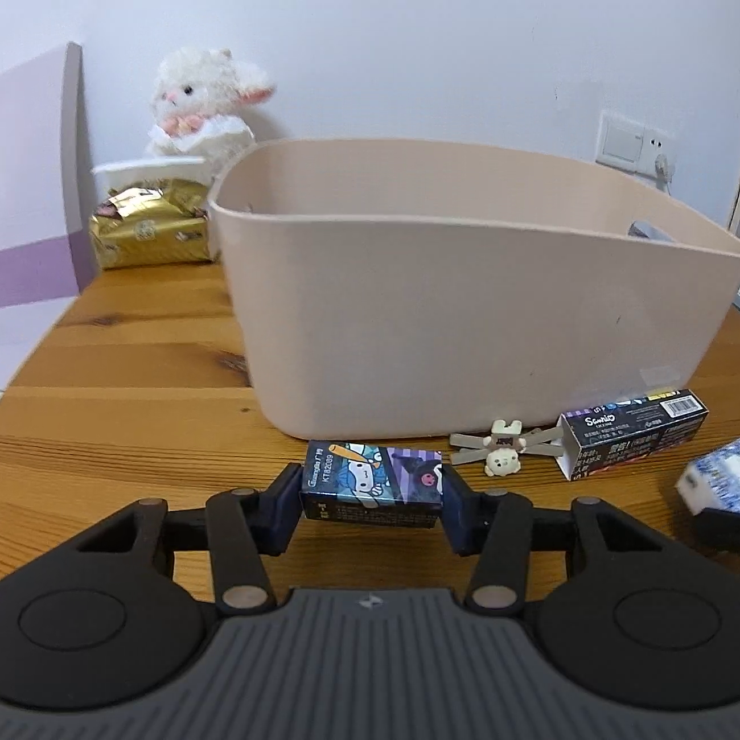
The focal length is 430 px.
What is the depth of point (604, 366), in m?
0.181
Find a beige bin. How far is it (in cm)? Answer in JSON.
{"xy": [412, 288], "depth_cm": 14.2}
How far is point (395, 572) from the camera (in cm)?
15.9
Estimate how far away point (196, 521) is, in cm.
9.3
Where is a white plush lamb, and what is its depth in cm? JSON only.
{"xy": [200, 88], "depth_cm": 37.6}
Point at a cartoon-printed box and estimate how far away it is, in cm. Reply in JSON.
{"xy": [352, 481], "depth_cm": 13.9}
